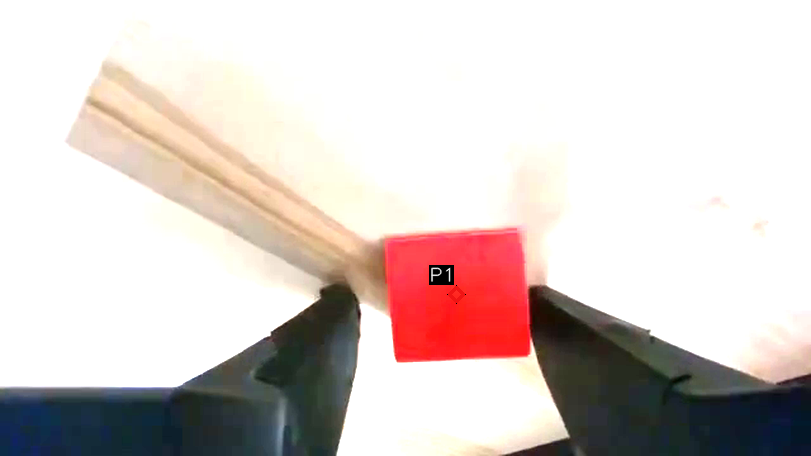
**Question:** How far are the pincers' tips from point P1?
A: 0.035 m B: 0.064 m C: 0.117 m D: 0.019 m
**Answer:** D: 0.019 m

